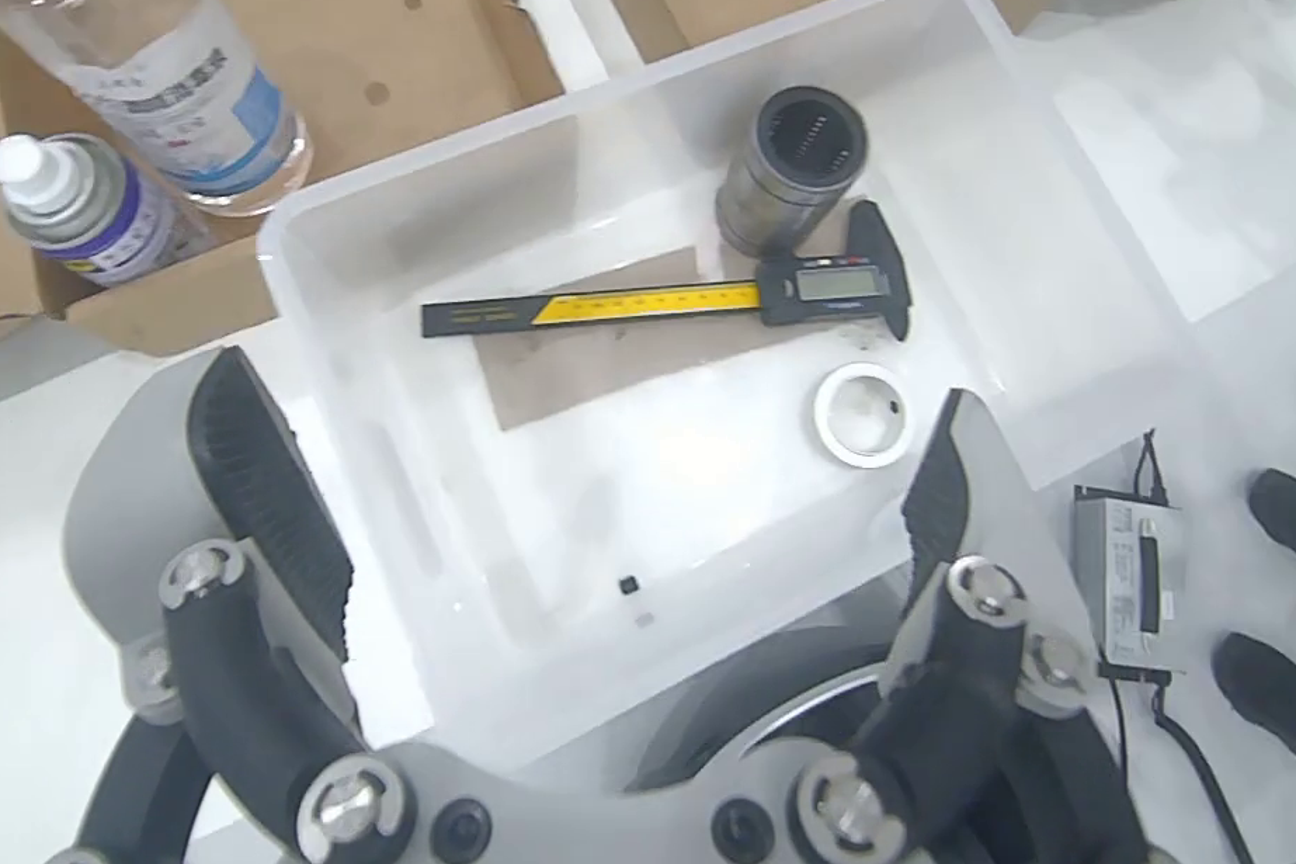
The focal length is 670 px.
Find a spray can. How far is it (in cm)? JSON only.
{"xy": [87, 211], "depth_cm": 22.0}
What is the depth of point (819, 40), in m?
0.272
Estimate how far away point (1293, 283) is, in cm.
118.4
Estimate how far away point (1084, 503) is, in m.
1.042
